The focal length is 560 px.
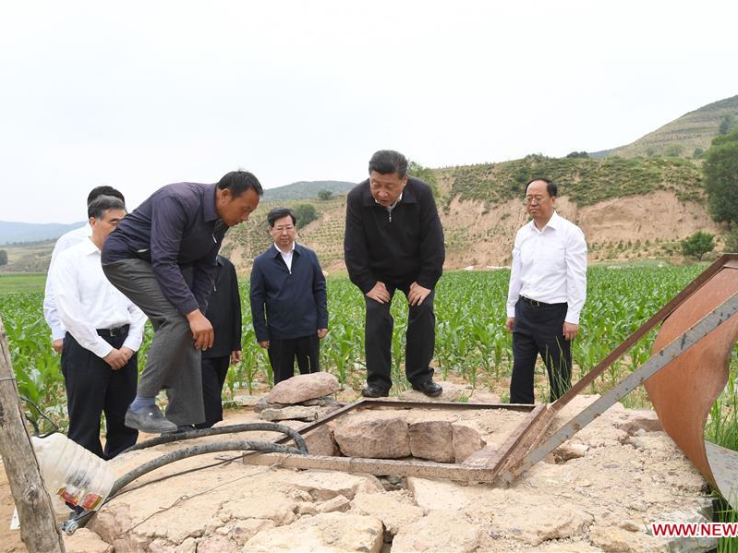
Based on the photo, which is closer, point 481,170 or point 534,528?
point 534,528

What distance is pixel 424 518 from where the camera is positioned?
2356 millimetres

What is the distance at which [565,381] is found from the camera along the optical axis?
459cm

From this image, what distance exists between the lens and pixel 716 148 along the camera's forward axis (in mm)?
47171

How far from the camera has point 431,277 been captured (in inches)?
177

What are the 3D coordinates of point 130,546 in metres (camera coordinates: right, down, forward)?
(-1.04, 1.18, 2.47)

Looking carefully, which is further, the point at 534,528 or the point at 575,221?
the point at 575,221

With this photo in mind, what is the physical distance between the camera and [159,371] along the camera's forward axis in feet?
10.6

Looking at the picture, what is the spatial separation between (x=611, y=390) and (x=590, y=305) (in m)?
7.45

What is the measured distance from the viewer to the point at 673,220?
46259mm

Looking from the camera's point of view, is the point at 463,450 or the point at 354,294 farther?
the point at 354,294

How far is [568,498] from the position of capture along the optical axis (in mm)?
2507

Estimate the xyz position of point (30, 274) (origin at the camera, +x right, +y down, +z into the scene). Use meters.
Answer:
(-42.84, -0.23, 71.74)

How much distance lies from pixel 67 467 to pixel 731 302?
2909 mm

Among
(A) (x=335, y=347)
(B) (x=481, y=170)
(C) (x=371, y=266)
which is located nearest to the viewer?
(C) (x=371, y=266)

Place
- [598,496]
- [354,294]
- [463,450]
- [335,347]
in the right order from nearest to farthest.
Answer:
[598,496]
[463,450]
[335,347]
[354,294]

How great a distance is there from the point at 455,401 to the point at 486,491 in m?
2.35

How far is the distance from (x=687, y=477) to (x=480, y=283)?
1627cm

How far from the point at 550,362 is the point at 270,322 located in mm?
2554

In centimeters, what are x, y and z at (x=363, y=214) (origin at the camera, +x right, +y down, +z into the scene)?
(-4, -49, 445)

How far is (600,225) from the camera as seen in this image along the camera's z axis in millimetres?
48102

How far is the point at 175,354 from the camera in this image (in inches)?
129

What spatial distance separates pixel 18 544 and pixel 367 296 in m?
2.74
